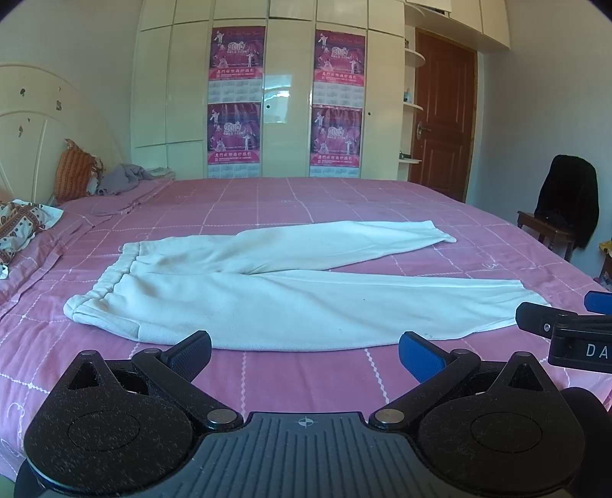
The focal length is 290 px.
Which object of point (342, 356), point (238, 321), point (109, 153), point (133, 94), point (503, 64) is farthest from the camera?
point (503, 64)

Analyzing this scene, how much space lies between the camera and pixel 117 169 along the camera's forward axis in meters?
1.175

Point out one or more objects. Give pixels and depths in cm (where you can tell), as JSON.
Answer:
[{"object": "dark jacket", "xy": [570, 199]}, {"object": "brown door", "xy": [443, 115], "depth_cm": 247.8}, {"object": "pink checked bedspread", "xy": [344, 199]}, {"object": "grey cloth", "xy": [122, 178], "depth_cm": 115.1}]

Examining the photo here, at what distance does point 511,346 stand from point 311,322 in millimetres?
309

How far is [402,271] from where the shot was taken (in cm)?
56.4

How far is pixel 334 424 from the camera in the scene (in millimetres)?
59

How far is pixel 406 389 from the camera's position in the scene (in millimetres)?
282

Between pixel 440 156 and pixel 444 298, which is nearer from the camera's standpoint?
pixel 444 298

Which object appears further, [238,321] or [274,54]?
[274,54]

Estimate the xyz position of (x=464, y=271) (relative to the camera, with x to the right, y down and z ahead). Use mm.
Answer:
(355, 16, 569)

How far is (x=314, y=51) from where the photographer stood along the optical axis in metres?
1.691

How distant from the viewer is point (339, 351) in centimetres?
34.1

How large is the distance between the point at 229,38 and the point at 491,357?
2267 millimetres

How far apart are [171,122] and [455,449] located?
2.242 m

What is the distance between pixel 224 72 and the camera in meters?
1.654

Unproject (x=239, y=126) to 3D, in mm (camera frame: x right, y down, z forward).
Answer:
(-476, -991, 1867)

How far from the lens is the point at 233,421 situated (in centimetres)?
5.9

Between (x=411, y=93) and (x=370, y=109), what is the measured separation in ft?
2.521
